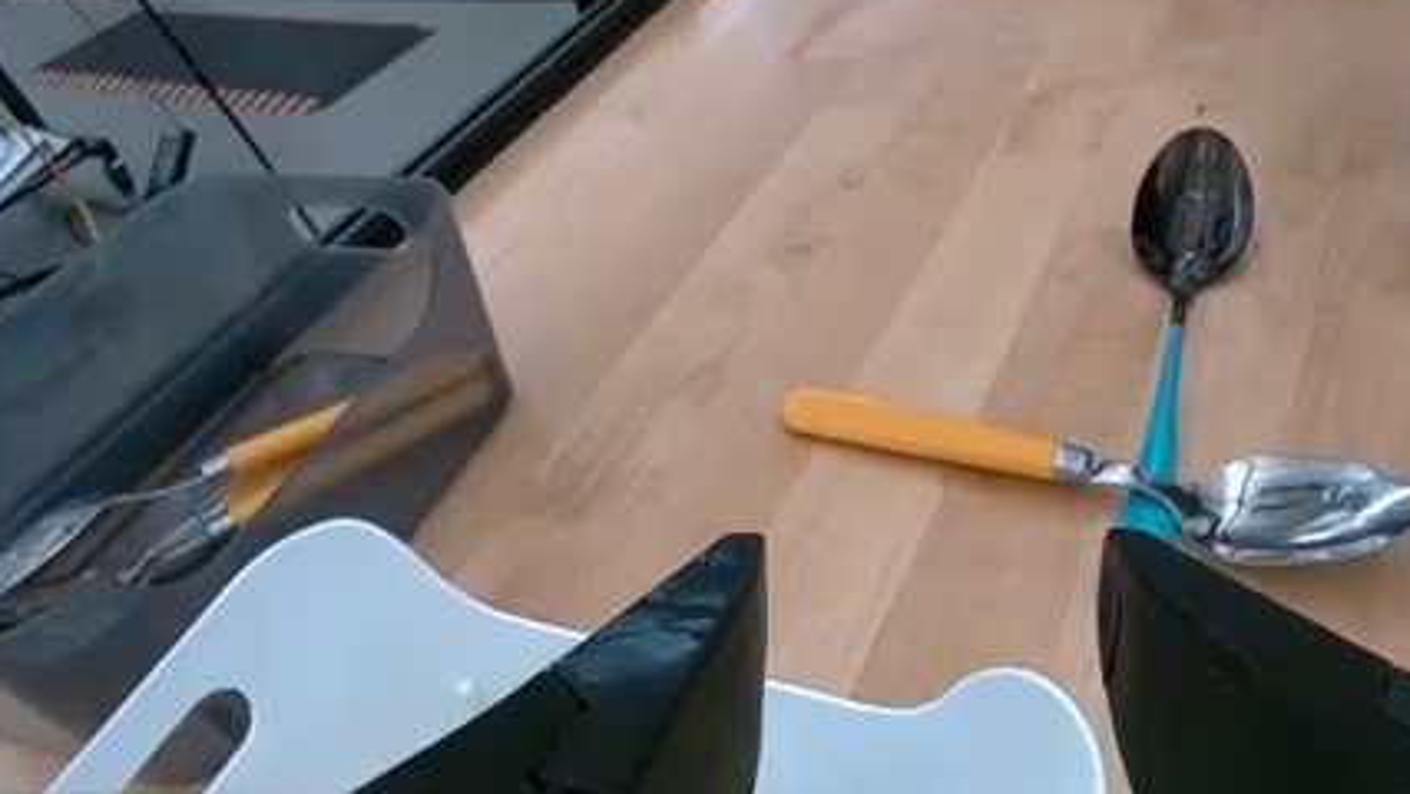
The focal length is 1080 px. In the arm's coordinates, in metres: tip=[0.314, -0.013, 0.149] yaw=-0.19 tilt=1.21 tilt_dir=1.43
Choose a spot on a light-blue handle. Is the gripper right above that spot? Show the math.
Light-blue handle: at (1160, 458)
Spot straight below the gripper: below the image
Offset right in the image ≈ 0.071 m
Offset up in the image ≈ 0.159 m
Image right, in the arm's axes = (cos(yaw), sin(yaw)) = (cos(-0.19), sin(-0.19)) = (0.982, -0.189)
Image up, in the arm's axes = (-sin(yaw), cos(yaw)) = (0.189, 0.982)
Move = offset right * image right + offset up * image up = 0.071 * (0.982, -0.189) + 0.159 * (0.189, 0.982) = (0.100, 0.143) m
New position = tip + move = (0.314, -0.013) + (0.100, 0.143) = (0.414, 0.130) m
Length of the move = sqrt(0.100^2 + 0.143^2) = 0.174 m
Lined up (within 0.02 m)? 0.174 >= 0.02, so no
